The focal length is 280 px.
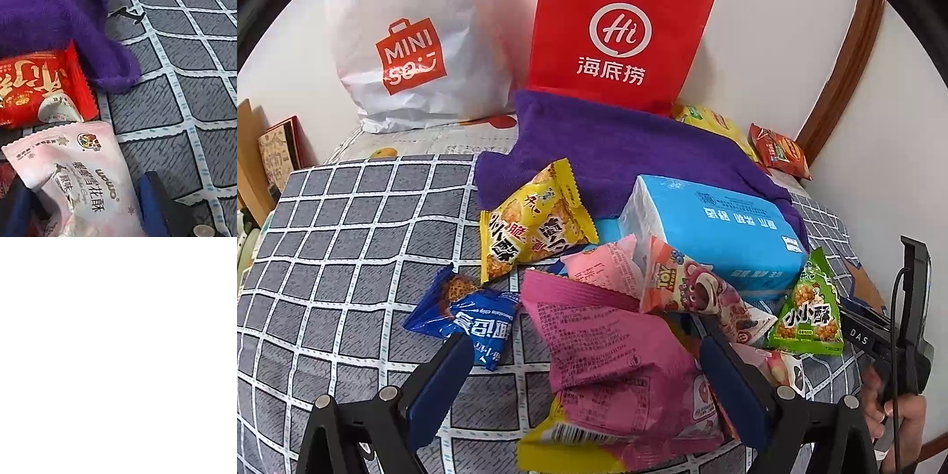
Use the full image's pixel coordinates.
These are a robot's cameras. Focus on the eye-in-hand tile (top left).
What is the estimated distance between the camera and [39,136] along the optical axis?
0.114m

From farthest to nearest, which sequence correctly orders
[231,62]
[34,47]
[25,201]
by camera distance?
[231,62]
[34,47]
[25,201]

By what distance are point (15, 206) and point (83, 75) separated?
0.270 ft

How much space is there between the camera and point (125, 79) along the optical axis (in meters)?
0.157

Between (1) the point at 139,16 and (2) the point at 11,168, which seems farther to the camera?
(1) the point at 139,16

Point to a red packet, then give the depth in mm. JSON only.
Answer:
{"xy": [27, 88], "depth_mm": 134}

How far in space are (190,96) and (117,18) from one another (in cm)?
9.0

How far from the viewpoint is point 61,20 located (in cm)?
15.1

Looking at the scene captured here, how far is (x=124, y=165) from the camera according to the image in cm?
12.2

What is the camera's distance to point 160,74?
0.165 meters

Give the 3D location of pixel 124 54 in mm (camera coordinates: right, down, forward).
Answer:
(4, -38, 167)

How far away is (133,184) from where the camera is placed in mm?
117

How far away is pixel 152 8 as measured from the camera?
21.3cm

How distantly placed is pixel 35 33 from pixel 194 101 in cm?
9.9

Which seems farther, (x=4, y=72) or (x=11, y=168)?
(x=4, y=72)

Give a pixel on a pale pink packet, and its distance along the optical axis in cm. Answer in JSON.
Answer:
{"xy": [85, 206], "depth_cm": 9.6}

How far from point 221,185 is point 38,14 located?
0.133 meters

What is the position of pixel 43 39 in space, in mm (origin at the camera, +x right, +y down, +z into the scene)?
(-43, -46, 155)

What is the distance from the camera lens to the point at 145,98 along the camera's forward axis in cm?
15.5
